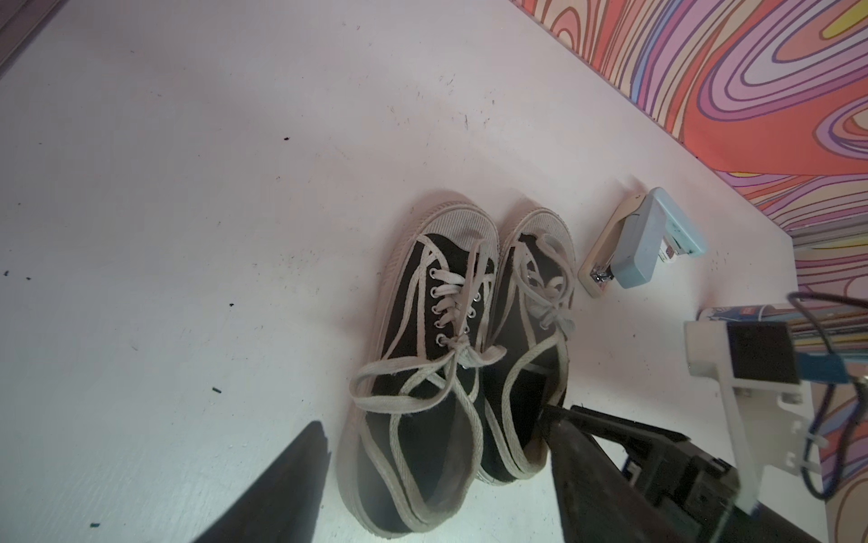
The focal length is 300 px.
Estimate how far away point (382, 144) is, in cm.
29.0
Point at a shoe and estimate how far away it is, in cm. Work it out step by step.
Pixel: (531, 323)
Edges: (490, 342), (567, 352)
Size in pixels = √((567 − 490)² + (352 − 342)²) = 78 px
Actual size ≈ 6.0 cm
Distance from the camera = focal length × actual size / size in pixels = 300 × 6.0 / 78 = 23.1 cm
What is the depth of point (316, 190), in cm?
25.6
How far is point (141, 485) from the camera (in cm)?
18.2
